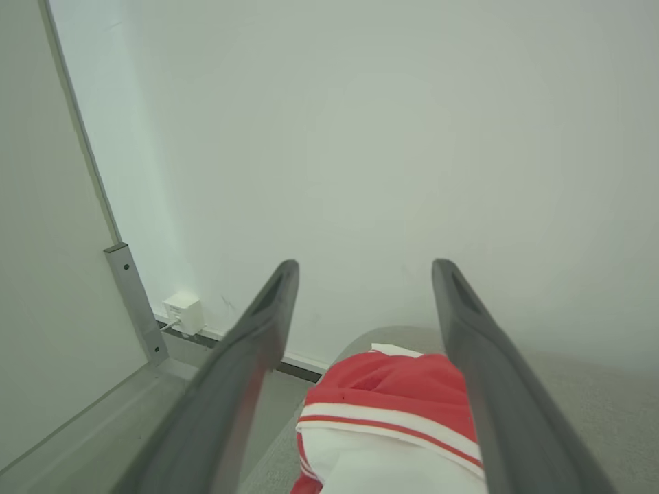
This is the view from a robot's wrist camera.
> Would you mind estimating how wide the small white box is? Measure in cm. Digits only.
9.2
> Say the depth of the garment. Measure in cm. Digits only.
20.7
